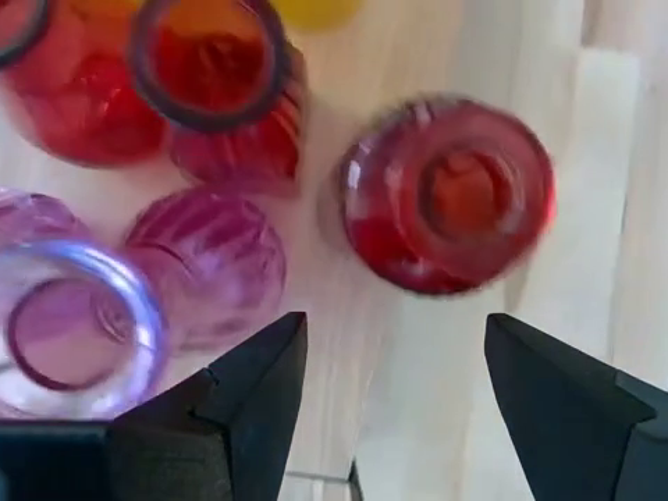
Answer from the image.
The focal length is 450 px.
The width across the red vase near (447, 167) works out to 4.6 cm.
